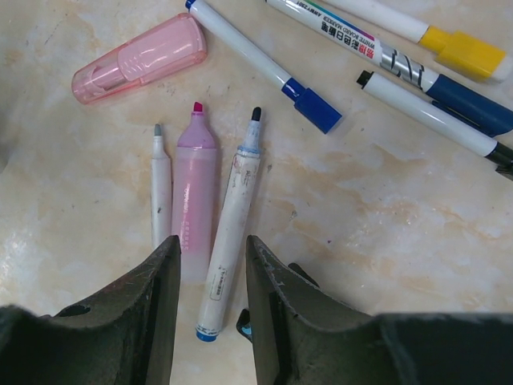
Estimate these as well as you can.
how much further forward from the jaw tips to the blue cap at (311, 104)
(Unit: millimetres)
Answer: About 67 millimetres, forward only.
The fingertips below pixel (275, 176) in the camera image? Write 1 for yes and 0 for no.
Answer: 1.
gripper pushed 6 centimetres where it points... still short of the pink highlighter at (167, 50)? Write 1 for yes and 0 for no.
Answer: 1
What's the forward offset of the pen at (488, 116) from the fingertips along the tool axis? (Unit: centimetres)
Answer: I'd say 5.0 centimetres.
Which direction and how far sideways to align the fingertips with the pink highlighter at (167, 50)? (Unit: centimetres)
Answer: 2.6 centimetres to the left, more or less.
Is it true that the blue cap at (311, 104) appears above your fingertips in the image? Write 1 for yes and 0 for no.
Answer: 1.
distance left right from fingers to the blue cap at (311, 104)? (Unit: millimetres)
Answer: Estimate: 49 millimetres to the right.
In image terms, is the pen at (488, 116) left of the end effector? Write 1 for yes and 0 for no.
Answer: 0
